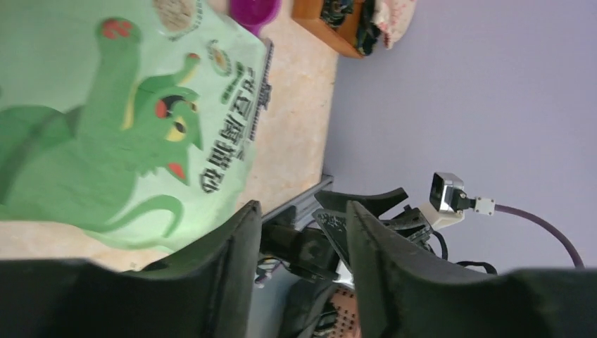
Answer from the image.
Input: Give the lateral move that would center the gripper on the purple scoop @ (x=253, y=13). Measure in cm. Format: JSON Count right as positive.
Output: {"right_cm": -6}
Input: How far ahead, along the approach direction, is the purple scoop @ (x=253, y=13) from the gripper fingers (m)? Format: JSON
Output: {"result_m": 0.30}
